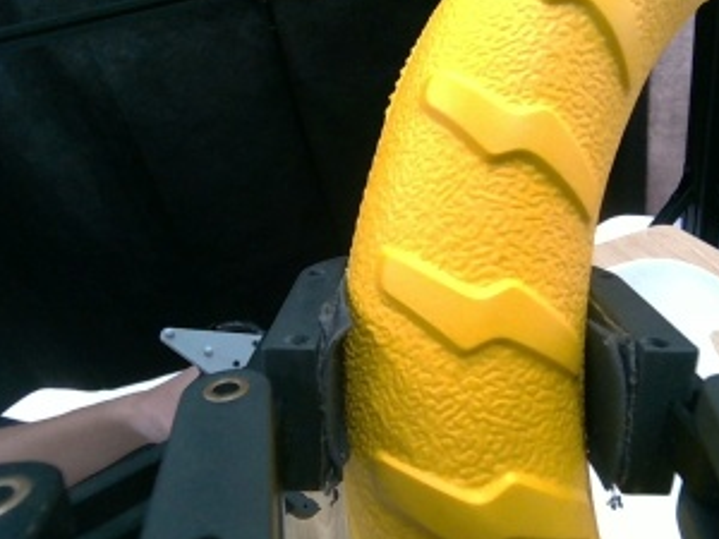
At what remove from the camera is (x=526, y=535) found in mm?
72

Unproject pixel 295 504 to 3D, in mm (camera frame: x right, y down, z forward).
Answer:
(-44, 167, 374)

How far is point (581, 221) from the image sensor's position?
7.4cm

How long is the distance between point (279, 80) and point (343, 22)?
19.6 centimetres

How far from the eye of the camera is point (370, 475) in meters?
0.079

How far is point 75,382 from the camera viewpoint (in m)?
1.500

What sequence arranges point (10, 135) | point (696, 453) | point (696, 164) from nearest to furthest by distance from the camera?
point (696, 453)
point (10, 135)
point (696, 164)

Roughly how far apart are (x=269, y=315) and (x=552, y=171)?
142.7cm

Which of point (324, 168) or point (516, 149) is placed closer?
point (516, 149)

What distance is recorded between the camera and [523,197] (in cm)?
7.1

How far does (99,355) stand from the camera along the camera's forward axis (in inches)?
57.45

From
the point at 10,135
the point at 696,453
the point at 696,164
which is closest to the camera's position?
the point at 696,453

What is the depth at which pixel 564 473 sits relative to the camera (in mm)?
74

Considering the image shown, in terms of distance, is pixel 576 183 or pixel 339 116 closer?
pixel 576 183

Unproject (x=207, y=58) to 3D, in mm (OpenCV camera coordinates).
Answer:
(-324, -455, 1157)

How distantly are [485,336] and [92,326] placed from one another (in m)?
1.522

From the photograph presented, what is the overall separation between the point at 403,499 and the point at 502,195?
4.6 centimetres

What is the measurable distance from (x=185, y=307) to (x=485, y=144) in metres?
1.419

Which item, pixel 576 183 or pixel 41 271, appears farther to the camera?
pixel 41 271

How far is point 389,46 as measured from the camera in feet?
4.019

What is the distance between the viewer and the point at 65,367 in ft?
4.850

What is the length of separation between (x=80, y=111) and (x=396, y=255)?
4.179ft

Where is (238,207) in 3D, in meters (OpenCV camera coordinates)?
(-0.291, -0.153, 1.310)
